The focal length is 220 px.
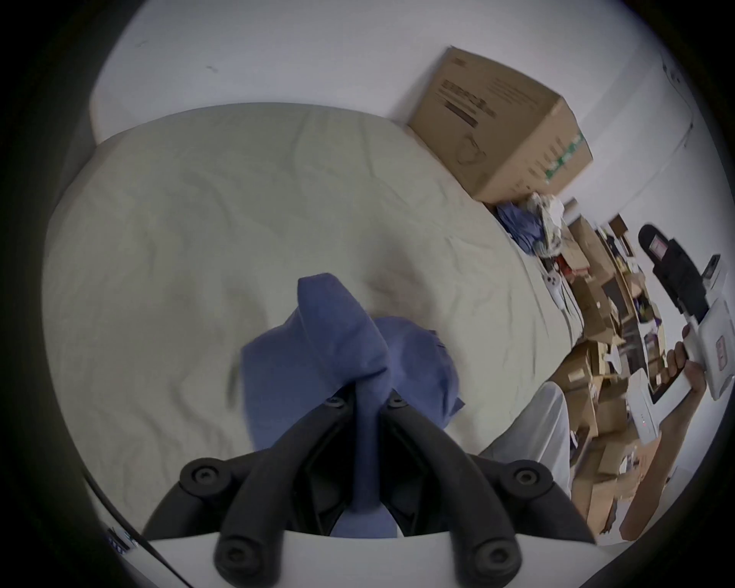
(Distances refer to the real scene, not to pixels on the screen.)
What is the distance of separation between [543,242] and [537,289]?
20.4 centimetres

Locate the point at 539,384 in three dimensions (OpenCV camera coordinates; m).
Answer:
(0.405, 0.212, 0.378)

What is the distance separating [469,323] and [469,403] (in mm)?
146

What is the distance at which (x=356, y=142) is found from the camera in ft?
1.811

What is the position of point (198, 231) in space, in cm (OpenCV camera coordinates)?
(-27.1, -10.2, 26.9)

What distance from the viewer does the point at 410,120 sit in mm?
848

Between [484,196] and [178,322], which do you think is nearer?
[178,322]

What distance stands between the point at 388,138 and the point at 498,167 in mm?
398

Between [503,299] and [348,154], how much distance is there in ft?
1.769

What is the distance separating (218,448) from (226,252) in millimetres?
262

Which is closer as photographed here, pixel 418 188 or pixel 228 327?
pixel 228 327

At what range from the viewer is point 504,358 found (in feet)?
1.213

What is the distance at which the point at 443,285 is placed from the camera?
39.1 centimetres

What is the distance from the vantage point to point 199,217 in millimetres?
279

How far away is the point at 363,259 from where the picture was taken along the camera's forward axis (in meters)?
0.352

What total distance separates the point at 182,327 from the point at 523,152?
902 mm

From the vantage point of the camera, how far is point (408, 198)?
0.486 metres

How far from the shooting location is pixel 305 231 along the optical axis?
33.8cm

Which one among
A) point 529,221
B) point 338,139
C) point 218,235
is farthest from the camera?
point 529,221

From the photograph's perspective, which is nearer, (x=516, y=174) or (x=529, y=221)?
(x=516, y=174)

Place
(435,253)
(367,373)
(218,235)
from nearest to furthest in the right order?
1. (367,373)
2. (218,235)
3. (435,253)

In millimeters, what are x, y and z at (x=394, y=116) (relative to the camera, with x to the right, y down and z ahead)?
(129, -875, 825)

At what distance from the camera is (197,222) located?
274 mm
